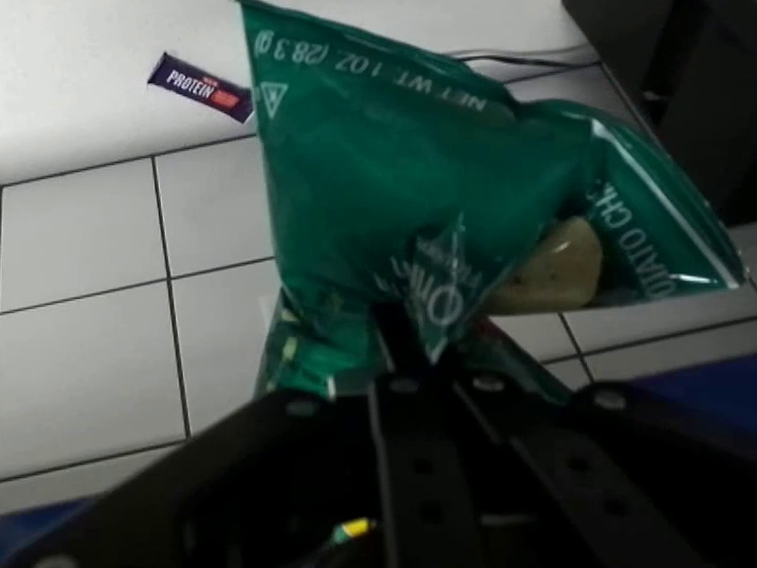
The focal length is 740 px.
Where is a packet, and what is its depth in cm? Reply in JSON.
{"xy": [468, 200], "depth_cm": 14.6}
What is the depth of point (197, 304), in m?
0.835
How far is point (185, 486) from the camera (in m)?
0.100
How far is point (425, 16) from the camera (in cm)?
87.2
